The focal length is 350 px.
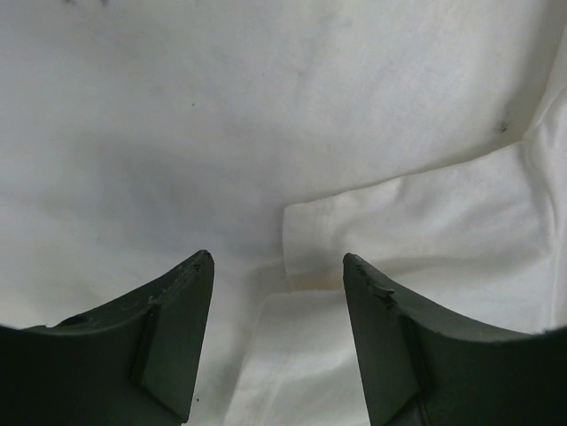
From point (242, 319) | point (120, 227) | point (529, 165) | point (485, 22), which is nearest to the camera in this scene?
point (485, 22)

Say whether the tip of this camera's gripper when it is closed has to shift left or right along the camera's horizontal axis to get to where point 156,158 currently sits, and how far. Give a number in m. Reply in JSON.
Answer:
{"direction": "left", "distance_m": 0.052}

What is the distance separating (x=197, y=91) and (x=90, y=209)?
7.6 cm

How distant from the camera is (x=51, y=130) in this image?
140 mm

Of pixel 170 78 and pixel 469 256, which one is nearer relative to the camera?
pixel 170 78

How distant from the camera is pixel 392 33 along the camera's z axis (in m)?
0.118

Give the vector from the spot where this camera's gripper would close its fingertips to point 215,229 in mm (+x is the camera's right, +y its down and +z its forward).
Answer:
(-30, -13, 12)

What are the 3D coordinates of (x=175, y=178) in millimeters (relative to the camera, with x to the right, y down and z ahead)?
(-47, -16, 149)

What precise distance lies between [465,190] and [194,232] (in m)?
0.122

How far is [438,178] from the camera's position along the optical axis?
14.5 cm

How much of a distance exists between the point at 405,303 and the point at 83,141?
0.136 m

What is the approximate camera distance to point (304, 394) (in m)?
0.218

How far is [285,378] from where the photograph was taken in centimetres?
21.4

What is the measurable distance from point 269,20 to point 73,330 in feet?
0.358

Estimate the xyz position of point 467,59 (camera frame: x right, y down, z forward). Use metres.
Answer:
(0.065, -0.055, 0.121)

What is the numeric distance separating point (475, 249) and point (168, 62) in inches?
6.09

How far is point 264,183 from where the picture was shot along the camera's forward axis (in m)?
0.150

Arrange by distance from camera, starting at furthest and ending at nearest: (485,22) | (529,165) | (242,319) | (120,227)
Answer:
(242,319), (120,227), (529,165), (485,22)

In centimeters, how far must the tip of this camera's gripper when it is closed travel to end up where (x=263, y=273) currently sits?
2.8

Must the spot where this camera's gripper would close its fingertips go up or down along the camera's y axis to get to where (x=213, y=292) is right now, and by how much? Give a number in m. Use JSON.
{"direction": "down", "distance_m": 0.020}

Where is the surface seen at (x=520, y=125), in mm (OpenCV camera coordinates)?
(92, -35, 133)

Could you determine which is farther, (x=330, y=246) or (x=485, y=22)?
(x=330, y=246)

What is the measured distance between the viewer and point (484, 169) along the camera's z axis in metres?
0.142

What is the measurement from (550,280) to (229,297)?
15.8 cm

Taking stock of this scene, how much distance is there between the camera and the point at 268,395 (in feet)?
0.714

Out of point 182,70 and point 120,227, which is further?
point 120,227

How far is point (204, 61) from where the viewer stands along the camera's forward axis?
0.125 metres
